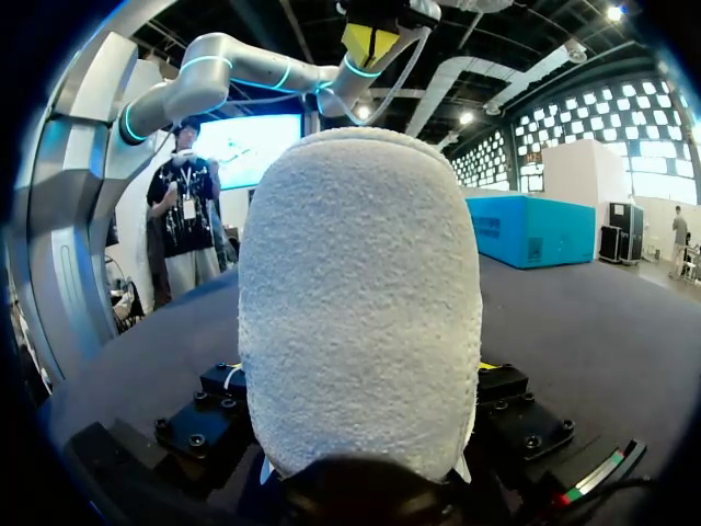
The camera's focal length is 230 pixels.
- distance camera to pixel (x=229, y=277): 43.7 cm
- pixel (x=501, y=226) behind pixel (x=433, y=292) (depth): 37.6 cm
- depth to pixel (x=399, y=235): 4.8 cm
